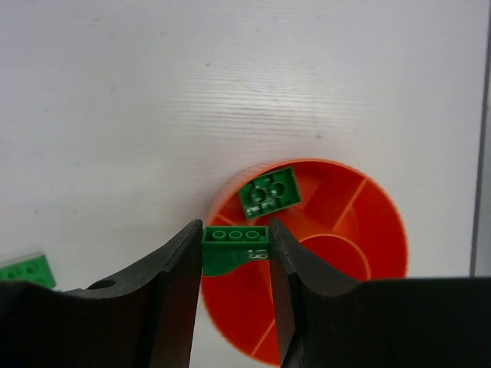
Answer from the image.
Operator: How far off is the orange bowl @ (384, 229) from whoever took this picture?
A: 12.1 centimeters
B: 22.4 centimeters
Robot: B
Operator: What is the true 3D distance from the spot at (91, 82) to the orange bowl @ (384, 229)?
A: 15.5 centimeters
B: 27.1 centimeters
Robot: B
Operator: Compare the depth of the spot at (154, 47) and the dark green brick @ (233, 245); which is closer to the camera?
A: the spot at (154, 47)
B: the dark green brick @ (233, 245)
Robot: B
